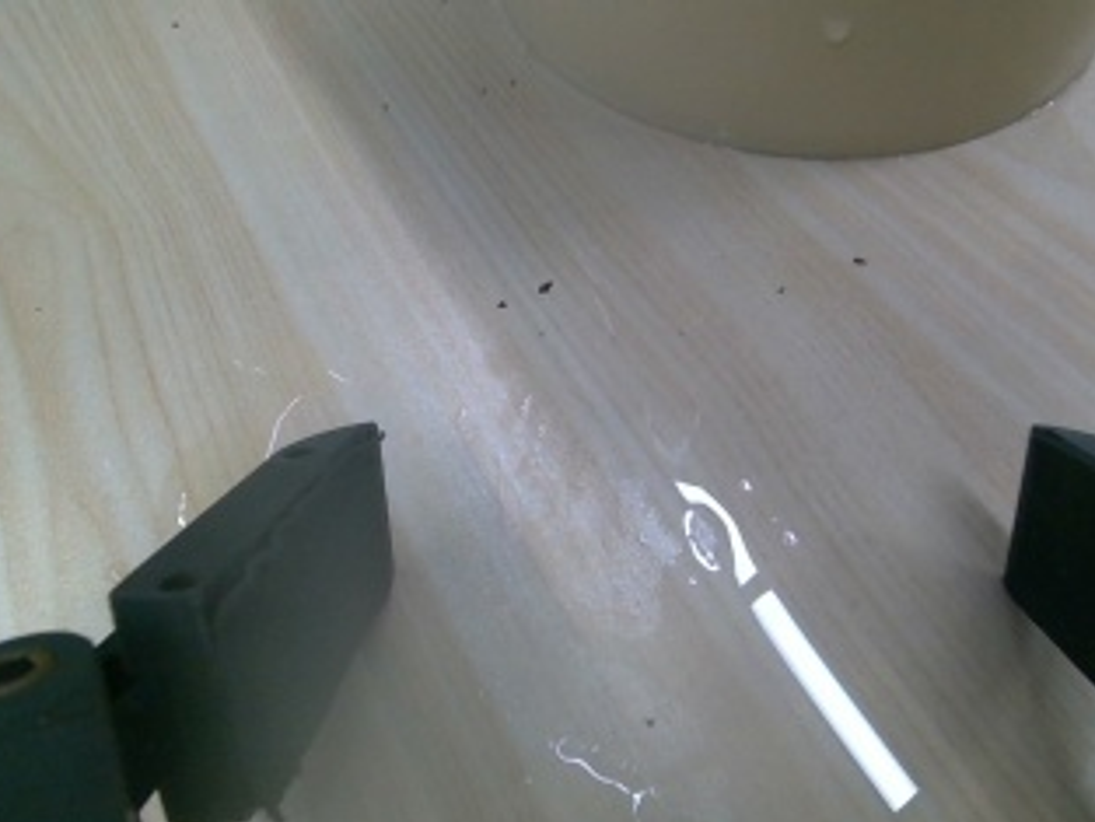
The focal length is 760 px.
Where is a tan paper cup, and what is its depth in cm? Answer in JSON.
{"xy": [785, 78], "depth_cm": 12.4}
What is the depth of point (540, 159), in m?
0.139
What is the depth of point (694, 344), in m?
0.119
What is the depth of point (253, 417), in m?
0.113
